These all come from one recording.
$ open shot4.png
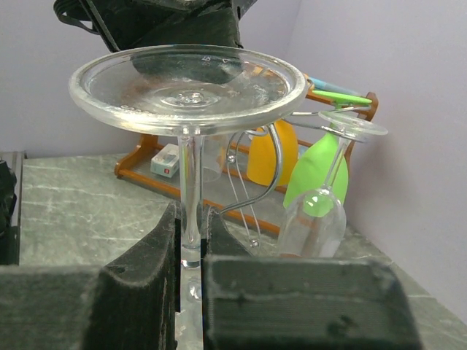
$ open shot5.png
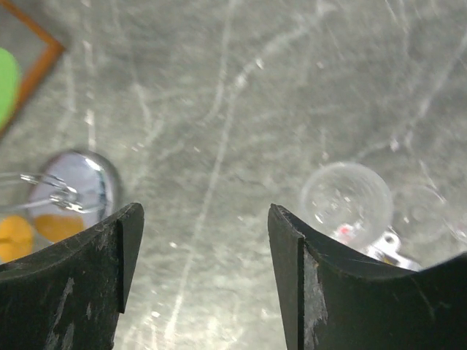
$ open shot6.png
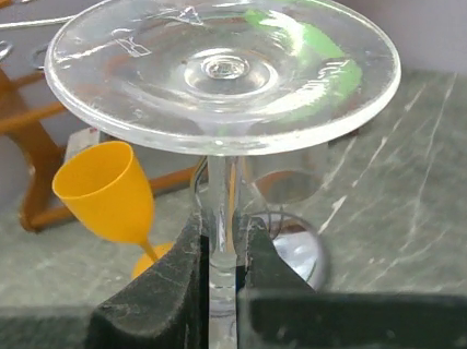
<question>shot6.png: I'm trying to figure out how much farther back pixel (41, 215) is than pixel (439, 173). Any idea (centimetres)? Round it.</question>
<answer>14 centimeters.</answer>
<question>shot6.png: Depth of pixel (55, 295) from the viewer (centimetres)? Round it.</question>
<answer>Looks like 59 centimeters.</answer>
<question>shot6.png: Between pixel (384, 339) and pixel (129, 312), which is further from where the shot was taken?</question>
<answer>Pixel (129, 312) is the more distant one.</answer>
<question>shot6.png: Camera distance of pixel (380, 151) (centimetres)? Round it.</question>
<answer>Close to 60 centimeters.</answer>
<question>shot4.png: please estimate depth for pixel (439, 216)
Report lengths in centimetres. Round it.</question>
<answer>The camera is 63 centimeters from pixel (439, 216).</answer>
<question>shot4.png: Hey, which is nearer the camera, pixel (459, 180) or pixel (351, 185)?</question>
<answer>That's pixel (459, 180).</answer>
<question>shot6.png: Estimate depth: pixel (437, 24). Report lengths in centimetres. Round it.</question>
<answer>About 64 centimeters.</answer>
